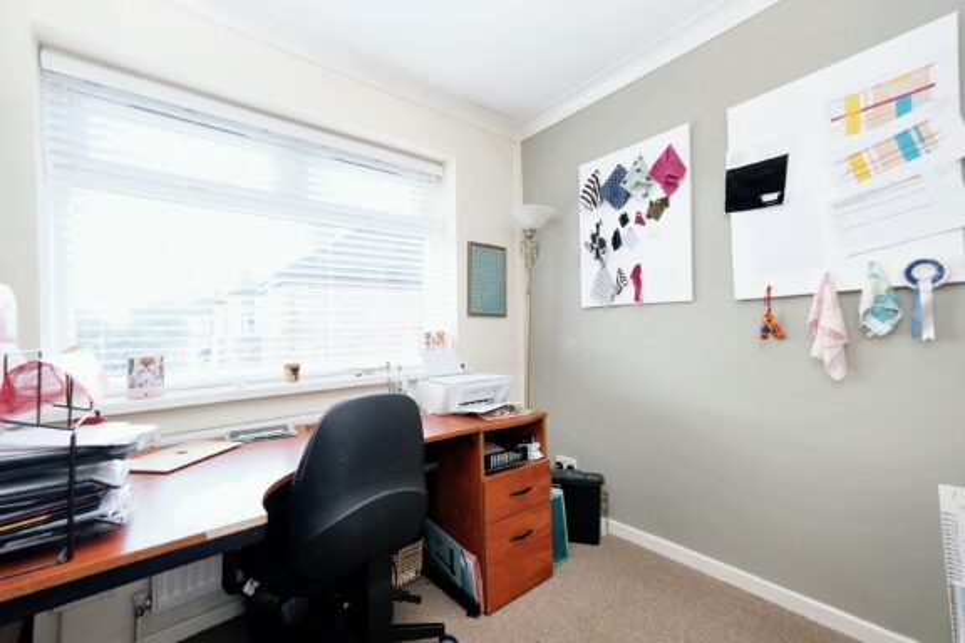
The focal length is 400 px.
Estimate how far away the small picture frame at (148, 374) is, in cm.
144.3
